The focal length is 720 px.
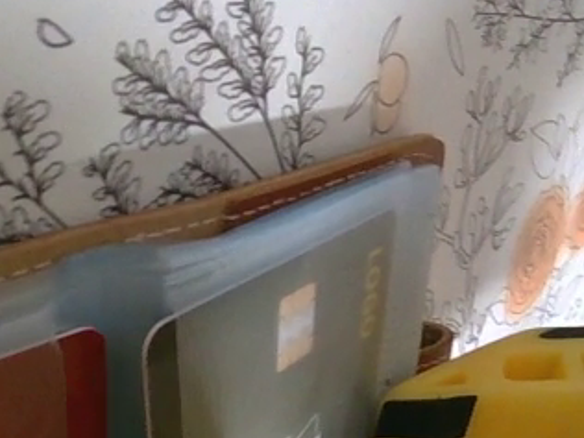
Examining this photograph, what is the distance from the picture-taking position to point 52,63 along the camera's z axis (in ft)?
0.24

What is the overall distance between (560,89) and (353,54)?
9.6 centimetres

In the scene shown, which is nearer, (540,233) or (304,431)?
(304,431)

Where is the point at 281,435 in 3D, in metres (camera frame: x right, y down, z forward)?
(-0.001, 0.031, 0.101)

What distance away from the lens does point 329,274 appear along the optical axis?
104 millimetres

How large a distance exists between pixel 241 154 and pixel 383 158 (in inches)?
1.39

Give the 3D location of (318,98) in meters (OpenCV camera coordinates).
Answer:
(0.004, -0.018, 0.112)

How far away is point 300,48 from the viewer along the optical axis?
10.5 cm

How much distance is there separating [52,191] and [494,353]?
0.304ft

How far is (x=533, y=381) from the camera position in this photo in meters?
0.13

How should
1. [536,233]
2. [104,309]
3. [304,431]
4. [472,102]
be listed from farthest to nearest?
[536,233]
[472,102]
[304,431]
[104,309]

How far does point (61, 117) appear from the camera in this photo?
7.5cm

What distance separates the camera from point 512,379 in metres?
0.14

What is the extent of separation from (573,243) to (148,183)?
0.616ft

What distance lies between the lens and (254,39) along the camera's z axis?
97 millimetres

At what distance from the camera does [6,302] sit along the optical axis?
7.0cm

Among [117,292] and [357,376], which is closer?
[117,292]

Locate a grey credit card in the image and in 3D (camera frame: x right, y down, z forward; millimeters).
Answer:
(305, 366), at (2, 21, 103)
